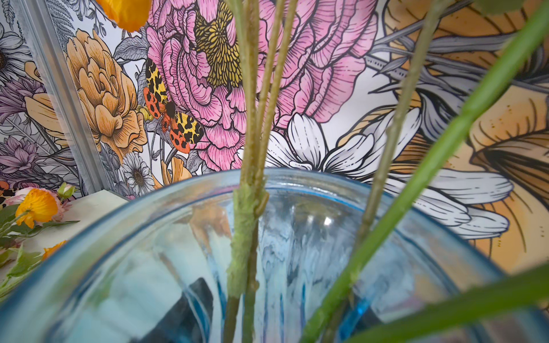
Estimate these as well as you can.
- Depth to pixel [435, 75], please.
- 16.2 centimetres
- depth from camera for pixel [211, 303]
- 12.4 centimetres
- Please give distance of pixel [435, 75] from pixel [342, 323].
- 19.5 centimetres
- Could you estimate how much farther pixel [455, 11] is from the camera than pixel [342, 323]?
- 6.0 centimetres
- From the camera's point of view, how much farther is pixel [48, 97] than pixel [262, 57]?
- 22.4 centimetres
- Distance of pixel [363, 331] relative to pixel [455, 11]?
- 21.6 centimetres
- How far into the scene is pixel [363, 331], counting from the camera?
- 6.9 centimetres
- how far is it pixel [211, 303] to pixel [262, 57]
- 24.0 centimetres
